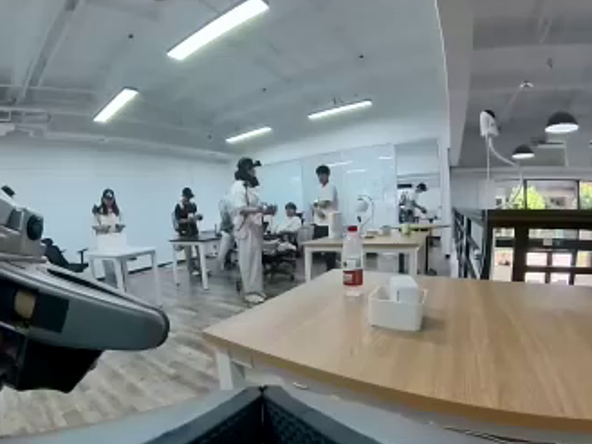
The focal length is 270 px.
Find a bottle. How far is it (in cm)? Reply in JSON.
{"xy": [354, 249], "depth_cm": 80.6}
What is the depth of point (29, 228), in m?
0.165
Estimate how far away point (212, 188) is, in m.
6.080
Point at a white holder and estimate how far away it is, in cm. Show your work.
Pixel: (385, 313)
Opposite edges: (368, 307), (422, 310)
Apparent span = √((422 − 368)² + (310 − 307)²) = 54 px
True span ≈ 11.8 cm
Distance = focal length × true span / apparent span = 270 × 11.8 / 54 = 59.0 cm
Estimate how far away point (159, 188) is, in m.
5.427
